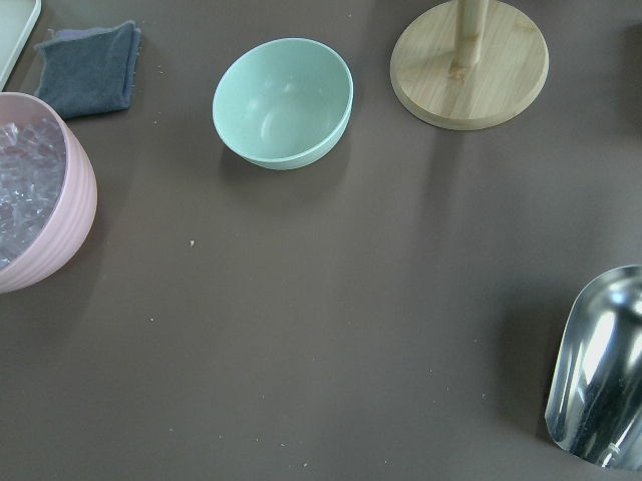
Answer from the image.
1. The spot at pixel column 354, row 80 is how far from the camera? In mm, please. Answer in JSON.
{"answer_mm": 485}
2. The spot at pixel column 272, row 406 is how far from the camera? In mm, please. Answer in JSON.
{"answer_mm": 394}
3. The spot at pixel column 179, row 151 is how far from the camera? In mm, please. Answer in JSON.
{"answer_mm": 500}
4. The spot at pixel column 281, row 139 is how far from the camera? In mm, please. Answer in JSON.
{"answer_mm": 466}
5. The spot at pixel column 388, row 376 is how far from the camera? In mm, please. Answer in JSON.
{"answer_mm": 384}
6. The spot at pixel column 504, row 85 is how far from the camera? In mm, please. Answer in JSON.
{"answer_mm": 437}
